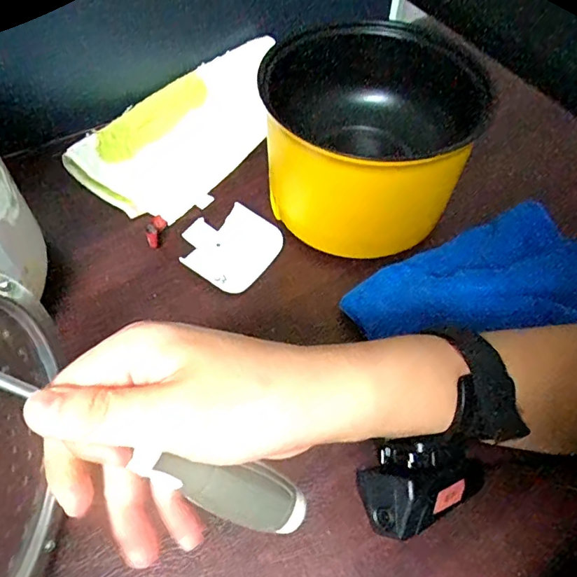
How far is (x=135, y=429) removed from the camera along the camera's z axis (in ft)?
0.577

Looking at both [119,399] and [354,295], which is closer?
[119,399]

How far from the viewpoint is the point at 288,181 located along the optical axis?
1.370ft

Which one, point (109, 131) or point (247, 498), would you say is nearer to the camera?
point (247, 498)

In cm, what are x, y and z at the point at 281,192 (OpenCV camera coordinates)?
(-0.6, -8.1, 42.9)

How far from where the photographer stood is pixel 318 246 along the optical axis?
0.437 meters

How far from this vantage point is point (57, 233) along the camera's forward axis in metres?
0.562

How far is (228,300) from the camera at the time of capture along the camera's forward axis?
1.366 feet

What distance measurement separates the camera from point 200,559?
30.6 cm

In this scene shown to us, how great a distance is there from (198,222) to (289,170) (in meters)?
0.098

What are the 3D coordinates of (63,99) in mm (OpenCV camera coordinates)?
(-233, -195, 520)

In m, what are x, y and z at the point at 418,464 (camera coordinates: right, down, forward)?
(0.063, 0.085, 0.243)

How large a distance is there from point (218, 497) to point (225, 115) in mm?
436

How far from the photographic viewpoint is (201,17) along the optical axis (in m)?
0.498

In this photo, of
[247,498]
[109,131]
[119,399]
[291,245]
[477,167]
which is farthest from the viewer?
[109,131]

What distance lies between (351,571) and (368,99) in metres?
0.376

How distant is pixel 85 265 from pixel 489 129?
345 millimetres

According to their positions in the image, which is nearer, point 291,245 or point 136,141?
point 291,245

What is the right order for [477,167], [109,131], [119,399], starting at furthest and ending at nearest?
[109,131] → [477,167] → [119,399]

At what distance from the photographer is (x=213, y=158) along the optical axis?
50.8 cm

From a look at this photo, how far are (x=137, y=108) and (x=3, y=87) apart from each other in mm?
128

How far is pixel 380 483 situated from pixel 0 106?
50.7 cm

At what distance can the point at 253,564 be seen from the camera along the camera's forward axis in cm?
30.6
